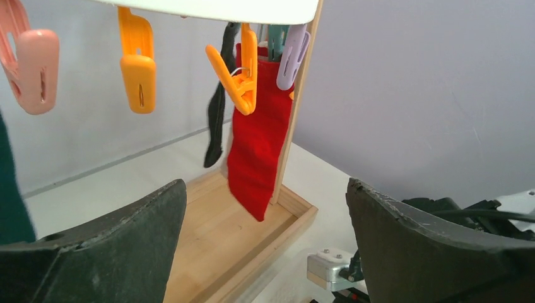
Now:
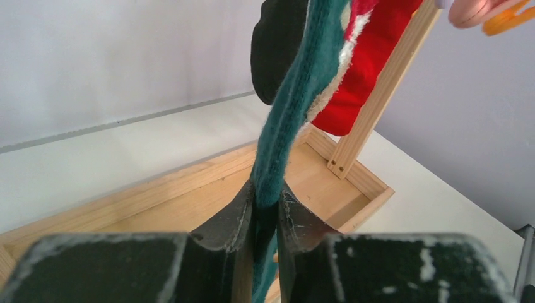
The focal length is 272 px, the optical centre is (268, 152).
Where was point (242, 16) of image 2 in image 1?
[164, 71]
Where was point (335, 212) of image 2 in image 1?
[266, 236]
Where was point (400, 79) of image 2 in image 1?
[294, 113]
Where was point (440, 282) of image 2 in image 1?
on the gripper
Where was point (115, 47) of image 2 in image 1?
[38, 118]
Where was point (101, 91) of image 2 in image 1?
[30, 159]
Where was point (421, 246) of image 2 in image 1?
on the gripper
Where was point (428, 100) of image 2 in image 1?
[348, 119]
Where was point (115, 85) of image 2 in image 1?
[44, 151]
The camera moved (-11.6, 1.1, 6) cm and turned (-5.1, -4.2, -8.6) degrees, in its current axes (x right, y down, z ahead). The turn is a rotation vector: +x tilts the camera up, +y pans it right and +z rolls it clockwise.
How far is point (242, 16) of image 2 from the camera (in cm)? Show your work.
Match in image 1: (164, 71)
Lens distortion: small
With the camera's turn undone = (164, 71) rotated by (5.1, 4.2, 8.6) degrees = (198, 33)
Disparity in x = 198 − 242 = -44 px
Pixels from centre = 198 − 268 = -70 px
Depth = (focal length × move right − pixels from centre × move ahead) / disparity = (272 × (-11.6) − (-70) × 6) / (-44) = (-3155.2 − (-420)) / (-44) = -2735.2 / (-44) = 62.2 cm
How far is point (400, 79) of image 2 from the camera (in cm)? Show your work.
Match in image 1: (294, 113)
Lens distortion: small
With the camera's turn undone = (294, 113) rotated by (5.1, 4.2, 8.6) degrees = (322, 93)
Disparity in x = 322 − 400 = -78 px
Pixels from centre = 322 − 268 = 54 px
Depth = (focal length × move right − pixels from centre × move ahead) / disparity = (272 × (-11.6) − 54 × 6) / (-78) = (-3155.2 − 324) / (-78) = -3479.2 / (-78) = 44.6 cm
